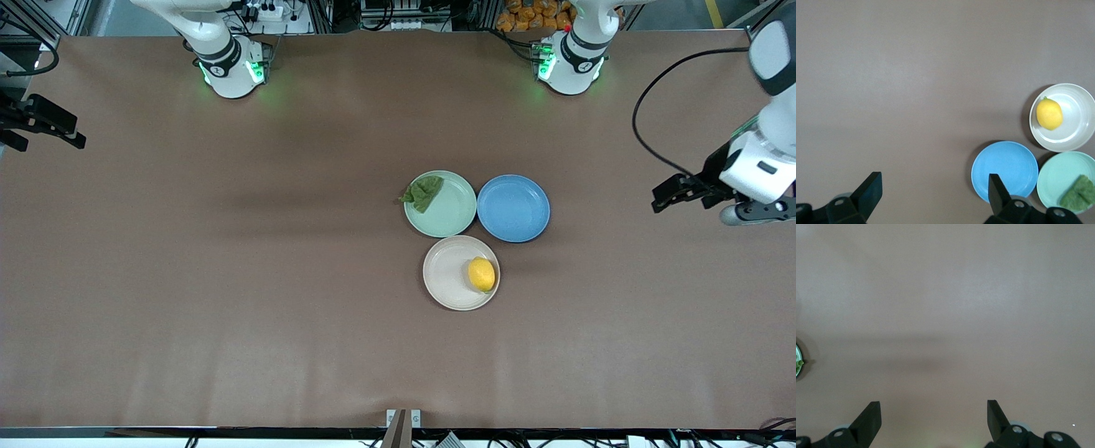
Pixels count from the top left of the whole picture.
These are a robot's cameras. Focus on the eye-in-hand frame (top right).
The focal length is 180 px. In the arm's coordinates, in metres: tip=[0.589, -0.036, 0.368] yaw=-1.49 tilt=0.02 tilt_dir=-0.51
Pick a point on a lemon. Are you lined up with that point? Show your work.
Lemon: at (1049, 114)
Spot straight below the gripper: (942, 126)
Offset right in the image ≈ 0.285 m
Offset up in the image ≈ 0.034 m
Image right, in the arm's axes = (cos(yaw), sin(yaw)) = (cos(-1.49), sin(-1.49)) = (0.081, -0.997)
Image up, in the arm's axes = (-sin(yaw), cos(yaw)) = (0.997, 0.081)
Move = offset right × image right + offset up × image up = 0.285 × (0.081, -0.997) + 0.034 × (0.997, 0.081) = (0.057, -0.281) m
Goal = tip + move = (0.589, -0.036) + (0.057, -0.281) = (0.646, -0.317) m
Length of the move = √(0.057² + (-0.281)²) = 0.287 m
Lined up (within 0.02 m)? 0.287 ≥ 0.02, so no
